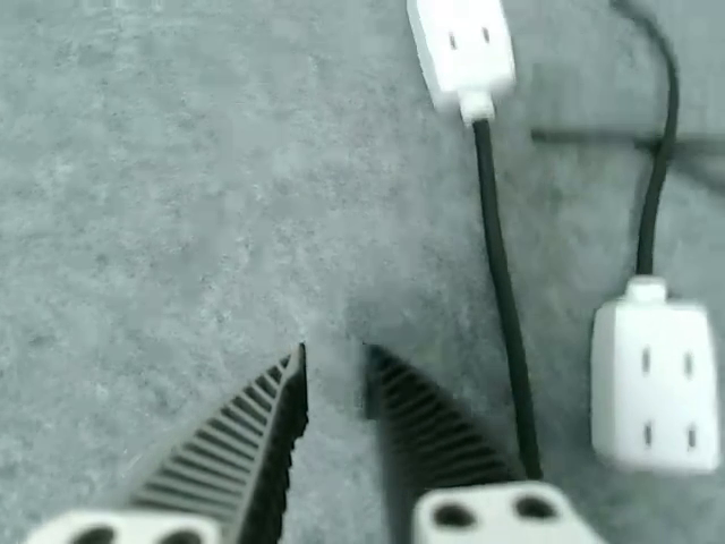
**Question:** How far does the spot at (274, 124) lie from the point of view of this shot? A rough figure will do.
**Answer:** About 151 millimetres

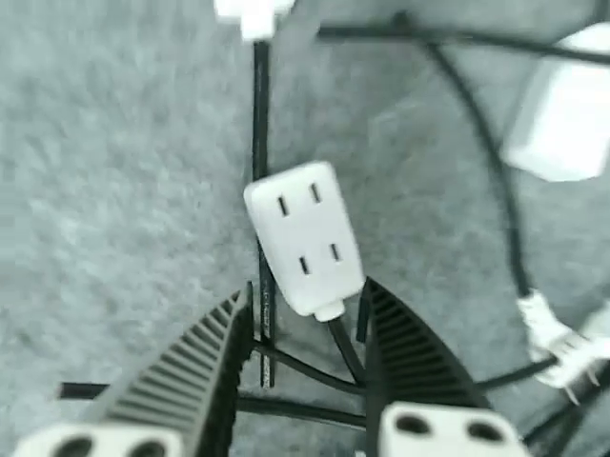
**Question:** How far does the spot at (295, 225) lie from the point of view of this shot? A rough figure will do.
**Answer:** About 139 millimetres

